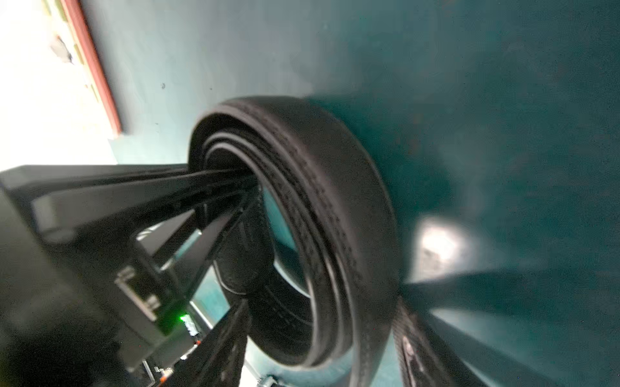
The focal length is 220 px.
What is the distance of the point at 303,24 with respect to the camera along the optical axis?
0.298 ft

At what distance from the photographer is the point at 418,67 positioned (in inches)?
2.74

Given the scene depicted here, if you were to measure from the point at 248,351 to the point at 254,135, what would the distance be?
26.8 cm

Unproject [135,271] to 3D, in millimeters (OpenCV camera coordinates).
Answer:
(-64, 27, 79)

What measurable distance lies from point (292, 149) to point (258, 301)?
4.00 inches

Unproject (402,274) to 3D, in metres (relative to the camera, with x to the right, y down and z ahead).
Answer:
(0.040, 0.034, 0.095)

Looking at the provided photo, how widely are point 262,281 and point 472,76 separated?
137 millimetres

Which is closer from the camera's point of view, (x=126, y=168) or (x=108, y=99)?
(x=126, y=168)

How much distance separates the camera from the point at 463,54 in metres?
0.062

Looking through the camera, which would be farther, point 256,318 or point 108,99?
point 108,99

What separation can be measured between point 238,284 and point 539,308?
13.4 cm

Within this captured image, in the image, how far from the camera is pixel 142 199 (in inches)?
3.07

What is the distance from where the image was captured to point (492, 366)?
0.268 ft

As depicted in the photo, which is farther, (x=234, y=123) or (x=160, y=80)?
(x=160, y=80)

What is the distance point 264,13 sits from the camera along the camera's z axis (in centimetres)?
10.2

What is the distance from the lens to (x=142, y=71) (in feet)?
0.724

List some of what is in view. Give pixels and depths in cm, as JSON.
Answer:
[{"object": "loose coil", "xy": [335, 187], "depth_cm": 6.8}]

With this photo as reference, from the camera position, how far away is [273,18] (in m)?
0.099
